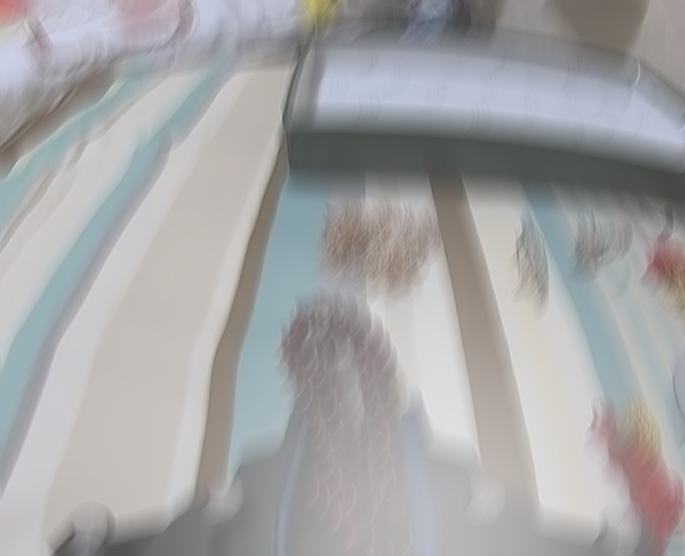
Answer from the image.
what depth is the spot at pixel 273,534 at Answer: about 0.065 m
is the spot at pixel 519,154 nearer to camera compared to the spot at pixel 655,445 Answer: no
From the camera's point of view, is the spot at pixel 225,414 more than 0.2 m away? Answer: no
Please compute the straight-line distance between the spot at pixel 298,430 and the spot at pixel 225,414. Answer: about 0.038 m
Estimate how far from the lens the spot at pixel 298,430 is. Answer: about 0.099 m
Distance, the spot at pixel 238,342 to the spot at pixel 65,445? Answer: about 0.069 m
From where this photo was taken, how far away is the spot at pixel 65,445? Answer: about 0.114 m
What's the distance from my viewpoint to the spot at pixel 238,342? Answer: about 0.146 m
